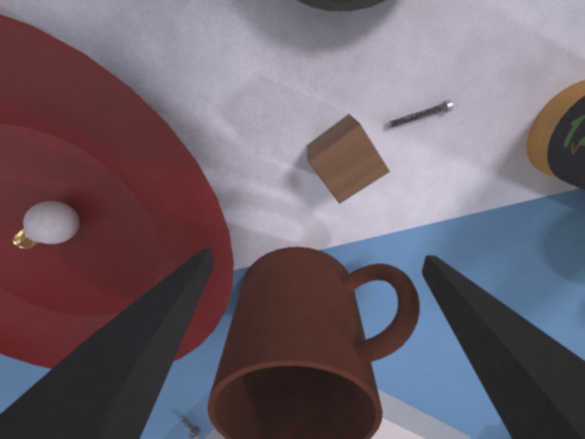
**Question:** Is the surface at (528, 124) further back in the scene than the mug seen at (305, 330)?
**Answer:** yes

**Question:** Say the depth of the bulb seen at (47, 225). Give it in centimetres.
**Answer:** approximately 15.7 centimetres

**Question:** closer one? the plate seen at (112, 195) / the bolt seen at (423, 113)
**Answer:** the bolt

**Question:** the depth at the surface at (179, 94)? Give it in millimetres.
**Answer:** approximately 149 millimetres

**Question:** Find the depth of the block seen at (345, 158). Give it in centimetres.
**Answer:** approximately 12.7 centimetres

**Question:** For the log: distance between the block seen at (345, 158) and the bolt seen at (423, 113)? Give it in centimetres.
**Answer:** approximately 5.4 centimetres

